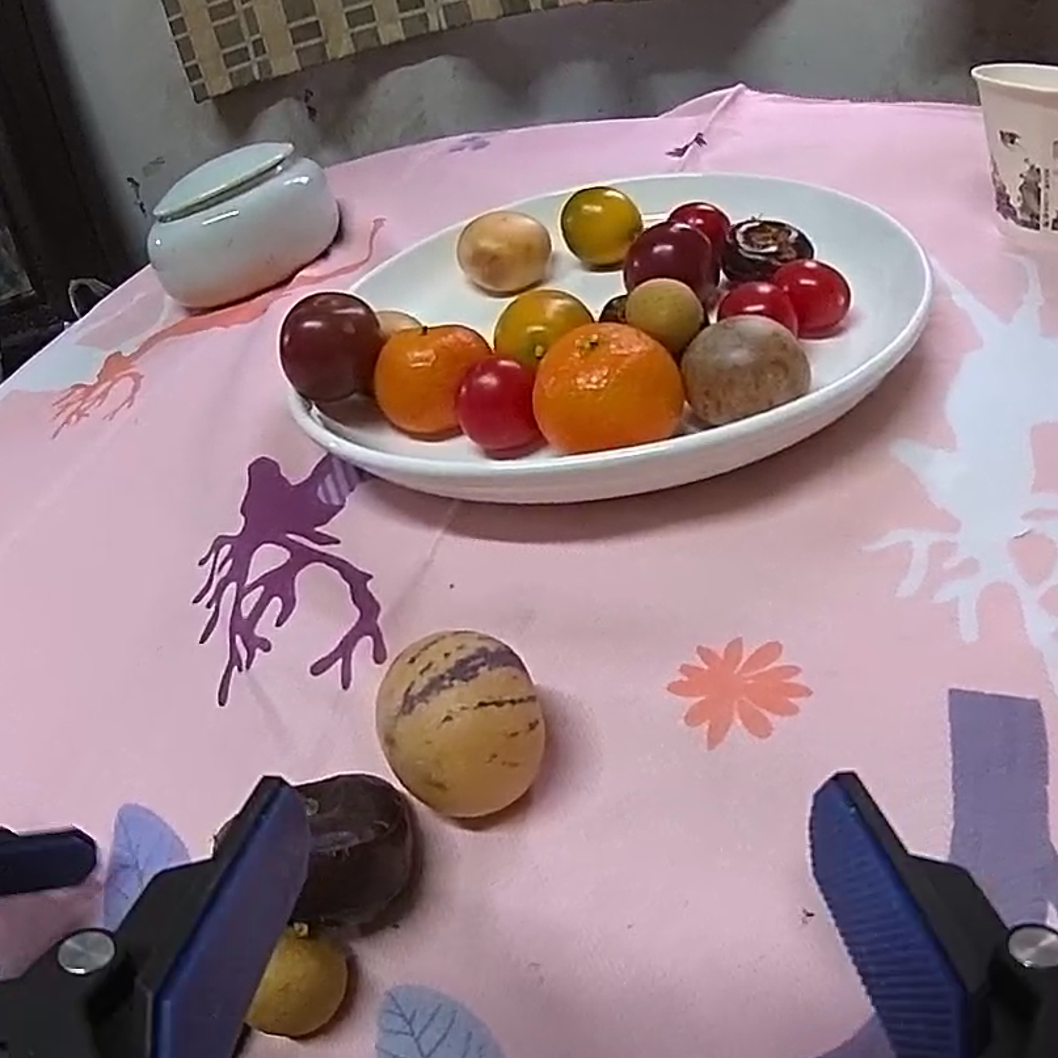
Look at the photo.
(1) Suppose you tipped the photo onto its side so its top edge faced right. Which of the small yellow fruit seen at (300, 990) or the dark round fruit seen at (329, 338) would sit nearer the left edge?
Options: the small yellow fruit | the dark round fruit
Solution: the small yellow fruit
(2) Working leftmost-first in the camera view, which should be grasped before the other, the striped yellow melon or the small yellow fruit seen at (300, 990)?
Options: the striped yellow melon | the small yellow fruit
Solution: the small yellow fruit
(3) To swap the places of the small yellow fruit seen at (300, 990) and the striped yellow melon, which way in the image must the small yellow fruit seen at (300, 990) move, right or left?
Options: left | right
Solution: right
